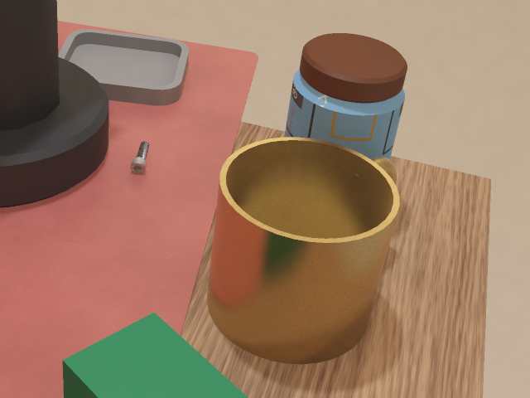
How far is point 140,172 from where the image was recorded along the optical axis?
1.714ft

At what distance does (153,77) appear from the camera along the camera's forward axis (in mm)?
622

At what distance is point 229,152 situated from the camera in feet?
1.828

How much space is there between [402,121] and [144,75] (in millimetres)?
1910

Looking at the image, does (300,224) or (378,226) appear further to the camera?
(300,224)

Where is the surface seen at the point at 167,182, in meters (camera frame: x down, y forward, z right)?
(-0.010, 0.521, -0.060)

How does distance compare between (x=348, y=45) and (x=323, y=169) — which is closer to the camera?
(x=323, y=169)

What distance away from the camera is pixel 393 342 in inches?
17.03

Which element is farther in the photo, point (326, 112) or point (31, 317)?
point (326, 112)

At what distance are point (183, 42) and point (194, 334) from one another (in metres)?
0.327

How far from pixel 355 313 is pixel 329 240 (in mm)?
55

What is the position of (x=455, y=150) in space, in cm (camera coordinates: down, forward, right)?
(-13.6, 236.3, 53.4)

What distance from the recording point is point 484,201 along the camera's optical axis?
0.549 m

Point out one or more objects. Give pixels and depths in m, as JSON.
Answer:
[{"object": "mug", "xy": [294, 274], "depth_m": 0.379}, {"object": "tray", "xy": [130, 65], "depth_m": 0.633}]

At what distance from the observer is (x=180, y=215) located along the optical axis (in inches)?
19.51

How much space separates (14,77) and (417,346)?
0.262 metres

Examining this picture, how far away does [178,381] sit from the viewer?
0.322 meters

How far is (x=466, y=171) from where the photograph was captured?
89.82 inches
